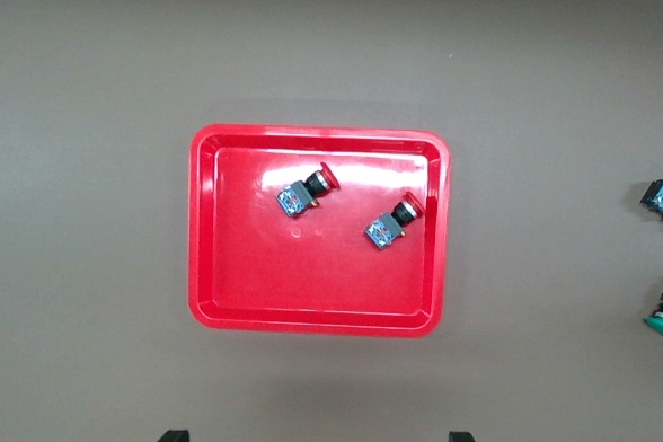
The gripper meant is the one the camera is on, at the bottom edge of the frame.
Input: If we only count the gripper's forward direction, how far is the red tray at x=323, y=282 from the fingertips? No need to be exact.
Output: roughly 0.43m
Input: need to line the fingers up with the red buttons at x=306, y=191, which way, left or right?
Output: left
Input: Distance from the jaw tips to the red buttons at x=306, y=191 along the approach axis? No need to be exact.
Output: roughly 0.40m
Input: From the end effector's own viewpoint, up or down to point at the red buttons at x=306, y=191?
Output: up
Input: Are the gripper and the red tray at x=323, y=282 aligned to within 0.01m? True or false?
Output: false
